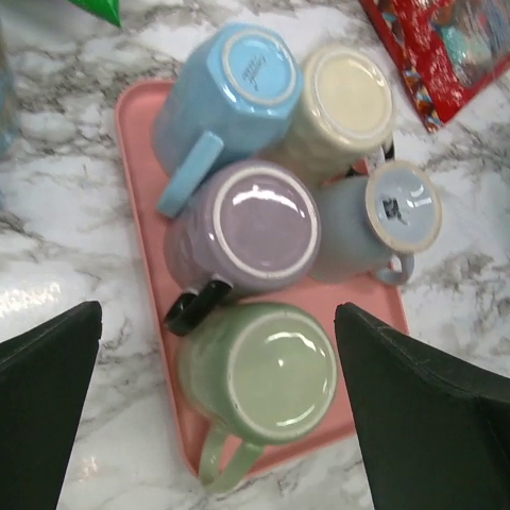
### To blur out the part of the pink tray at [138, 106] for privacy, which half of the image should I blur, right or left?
left

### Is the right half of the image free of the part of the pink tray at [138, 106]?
yes

